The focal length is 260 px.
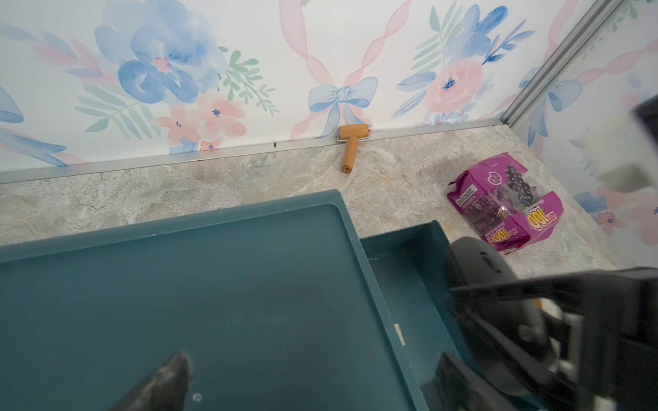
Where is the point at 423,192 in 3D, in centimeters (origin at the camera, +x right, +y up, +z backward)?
(18.2, 2.2, -51.5)

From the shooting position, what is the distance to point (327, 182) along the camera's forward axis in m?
0.48

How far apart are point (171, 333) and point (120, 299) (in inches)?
1.25

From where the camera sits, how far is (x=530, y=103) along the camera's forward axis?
68.5 centimetres

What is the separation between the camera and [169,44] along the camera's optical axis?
35.1cm

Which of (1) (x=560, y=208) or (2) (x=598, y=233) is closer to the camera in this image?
(1) (x=560, y=208)

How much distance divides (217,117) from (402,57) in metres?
0.35

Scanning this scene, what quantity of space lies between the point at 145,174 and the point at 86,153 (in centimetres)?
10.7

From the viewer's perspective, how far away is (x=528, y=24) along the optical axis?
0.54 m

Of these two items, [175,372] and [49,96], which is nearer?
[175,372]

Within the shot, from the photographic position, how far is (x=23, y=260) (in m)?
0.12

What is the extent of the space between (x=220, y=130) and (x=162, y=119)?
9.2cm

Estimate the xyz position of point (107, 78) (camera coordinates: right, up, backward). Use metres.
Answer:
(-0.311, 0.166, -0.351)

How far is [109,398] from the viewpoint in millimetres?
103

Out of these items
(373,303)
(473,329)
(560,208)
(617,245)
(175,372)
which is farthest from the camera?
(617,245)

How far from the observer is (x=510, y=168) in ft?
1.62

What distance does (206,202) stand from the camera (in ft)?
1.34

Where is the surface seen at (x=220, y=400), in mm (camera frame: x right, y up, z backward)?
(-49, -83, -110)

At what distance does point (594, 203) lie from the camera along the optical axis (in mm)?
604

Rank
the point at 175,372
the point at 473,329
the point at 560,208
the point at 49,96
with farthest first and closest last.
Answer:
the point at 560,208, the point at 49,96, the point at 473,329, the point at 175,372

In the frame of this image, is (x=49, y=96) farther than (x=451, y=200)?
No

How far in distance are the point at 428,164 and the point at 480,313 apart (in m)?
0.43

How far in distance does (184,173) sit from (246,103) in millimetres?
157
